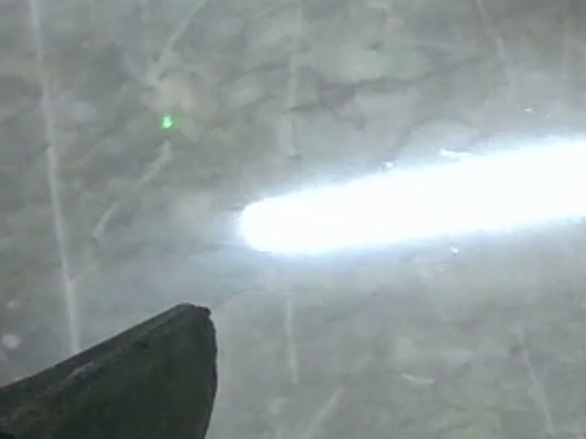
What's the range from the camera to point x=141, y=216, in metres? The camera is 0.271 metres from point x=141, y=216.
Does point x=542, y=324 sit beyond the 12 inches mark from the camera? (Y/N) N
